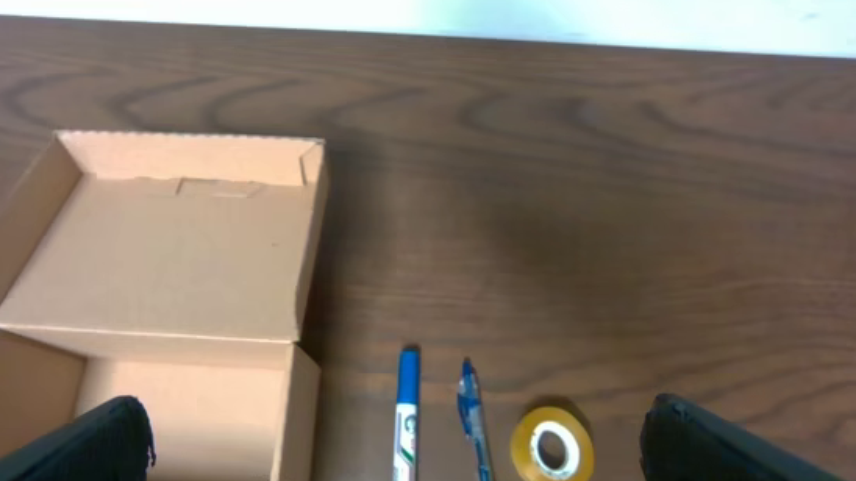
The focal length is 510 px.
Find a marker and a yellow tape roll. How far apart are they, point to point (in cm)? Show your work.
Marker: at (408, 378), depth ≈ 37.5 cm
Yellow tape roll: at (561, 480), depth ≈ 34.3 cm
Offset in the image plane ≈ 12.0 cm
Depth offset = 37.5 - 34.3 = 3.2 cm
Distance = √(offset in the image plane² + depth offset²) = √(12.0² + 3.2²) = 12.4 cm
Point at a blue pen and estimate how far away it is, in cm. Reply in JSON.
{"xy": [470, 411], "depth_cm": 37.1}
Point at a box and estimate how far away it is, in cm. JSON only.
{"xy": [131, 272], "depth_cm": 33.0}
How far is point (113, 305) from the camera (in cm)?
31.5
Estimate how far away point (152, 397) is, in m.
0.384
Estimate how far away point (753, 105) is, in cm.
46.3
